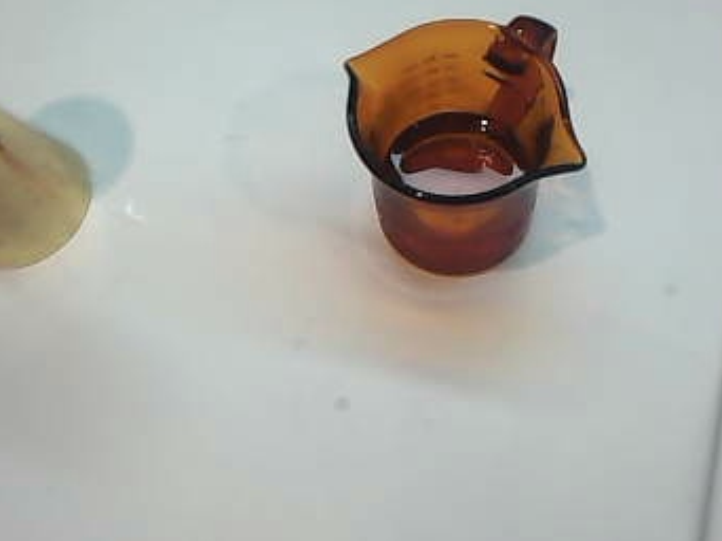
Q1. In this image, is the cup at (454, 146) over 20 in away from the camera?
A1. no

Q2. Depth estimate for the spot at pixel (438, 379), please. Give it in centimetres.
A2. 29.5 cm

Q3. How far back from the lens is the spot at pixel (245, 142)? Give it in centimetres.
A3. 33.5 cm

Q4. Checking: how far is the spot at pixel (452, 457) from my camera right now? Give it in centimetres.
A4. 28.6 cm

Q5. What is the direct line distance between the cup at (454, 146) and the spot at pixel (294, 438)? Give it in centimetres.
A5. 10.6 cm

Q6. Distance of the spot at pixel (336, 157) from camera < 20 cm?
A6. no

